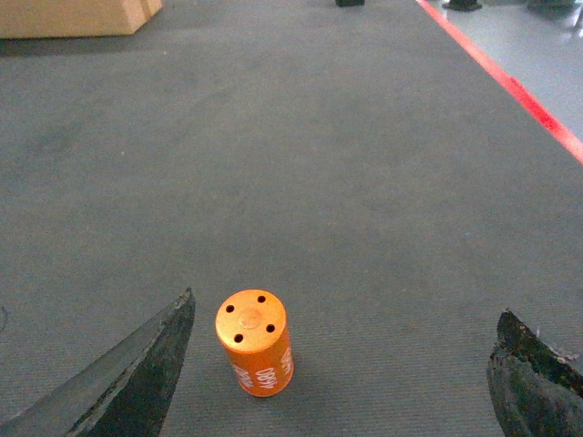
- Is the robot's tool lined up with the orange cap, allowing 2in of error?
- No
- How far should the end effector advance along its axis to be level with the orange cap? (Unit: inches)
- ~3.7in
